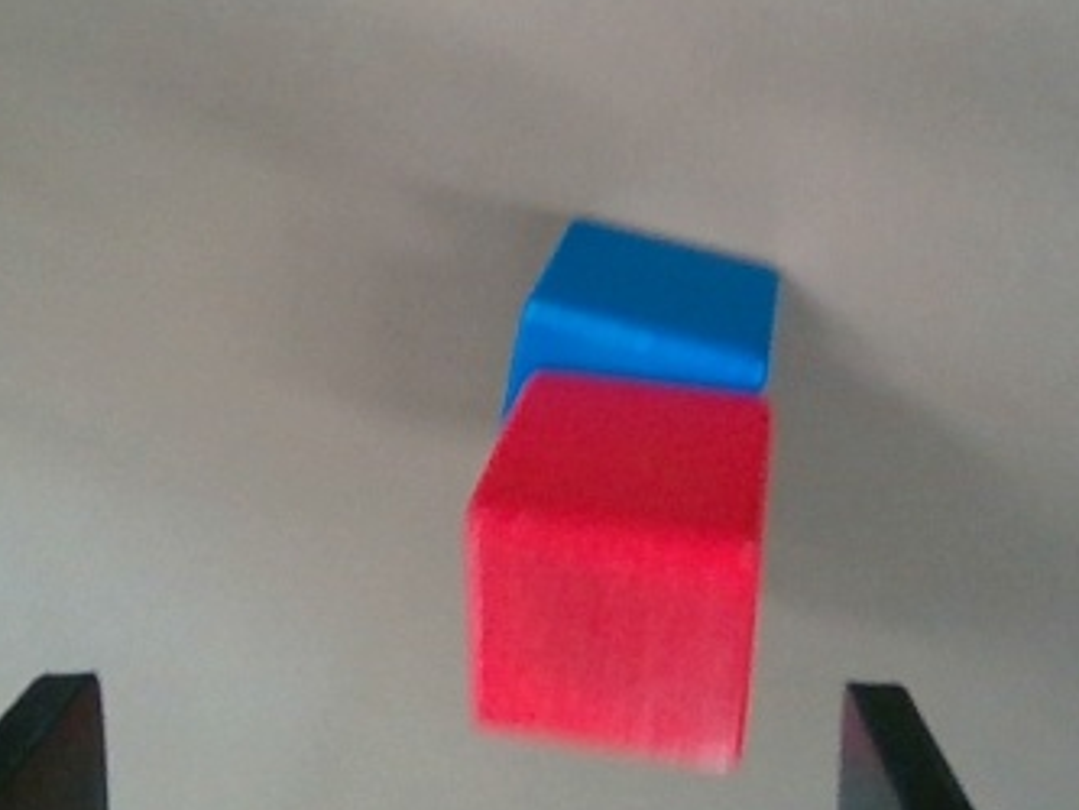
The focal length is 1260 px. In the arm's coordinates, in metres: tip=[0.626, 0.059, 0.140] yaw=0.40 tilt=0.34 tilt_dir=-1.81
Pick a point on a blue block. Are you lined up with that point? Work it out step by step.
Blue block: at (630, 302)
Going straight down, the gripper lands at: (549, 542)
Offset right in the picture ≈ 0.003 m
Offset up in the picture ≈ 0.013 m
Picture right, in the arm's axes = (cos(yaw), sin(yaw)) = (cos(0.40), sin(0.40)) = (0.921, 0.389)
Picture up, in the arm's axes = (-sin(yaw), cos(yaw)) = (-0.389, 0.921)
Move = offset right × picture right + offset up × picture up = 0.003 × (0.921, 0.389) + 0.013 × (-0.389, 0.921) = (-0.002, 0.013) m
Target = tip + move = (0.626, 0.059) + (-0.002, 0.013) = (0.624, 0.072) m
Distance to move = √((-0.002)² + 0.013²) = 0.013 m
Lined up (within 0.02 m)? 0.013 < 0.02, so yes
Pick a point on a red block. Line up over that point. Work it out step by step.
Red block: at (614, 520)
Going straight down, the gripper lands at: (549, 542)
Offset right in the picture ≈ 0.010 m
Offset up in the picture ≈ 0.003 m
Picture right, in the arm's axes = (cos(yaw), sin(yaw)) = (cos(0.40), sin(0.40)) = (0.921, 0.389)
Picture up, in the arm's axes = (-sin(yaw), cos(yaw)) = (-0.389, 0.921)
Move = offset right × picture right + offset up × picture up = 0.010 × (0.921, 0.389) + 0.003 × (-0.389, 0.921) = (0.008, 0.007) m
Target = tip + move = (0.626, 0.059) + (0.008, 0.007) = (0.634, 0.066) m
Distance to move = √(0.008² + 0.007²) = 0.011 m
Lined up to begin with (within 0.02 m)? 0.011 < 0.02, so yes
